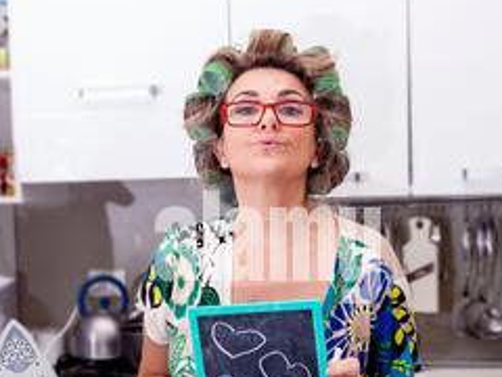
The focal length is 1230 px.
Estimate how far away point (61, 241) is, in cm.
320.3
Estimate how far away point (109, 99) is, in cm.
273.3
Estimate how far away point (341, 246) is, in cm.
195.6
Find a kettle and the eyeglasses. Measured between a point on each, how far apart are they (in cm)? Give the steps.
Kettle: at (99, 321), depth ≈ 265.3 cm
Eyeglasses: at (258, 109), depth ≈ 194.6 cm
Gap in the image plane ≈ 50.1 cm
Depth gap = 265.3 - 194.6 = 70.7 cm
Total distance = √(gap in the image plane² + depth gap²) = √(50.1² + 70.7²) = 86.7 cm
